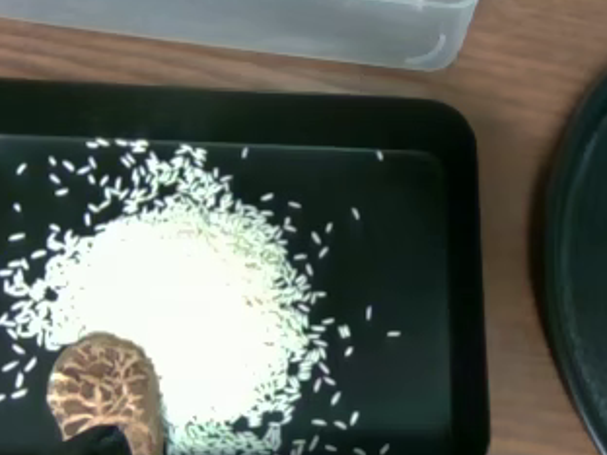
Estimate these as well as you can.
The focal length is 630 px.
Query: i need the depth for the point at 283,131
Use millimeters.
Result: 346mm
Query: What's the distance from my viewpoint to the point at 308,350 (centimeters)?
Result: 31.3cm
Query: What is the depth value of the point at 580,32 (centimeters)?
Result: 37.3cm
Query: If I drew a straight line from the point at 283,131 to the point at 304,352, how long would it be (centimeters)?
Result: 11.7cm
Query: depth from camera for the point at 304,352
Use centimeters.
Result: 31.3cm
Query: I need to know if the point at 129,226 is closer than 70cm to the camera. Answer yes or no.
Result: yes
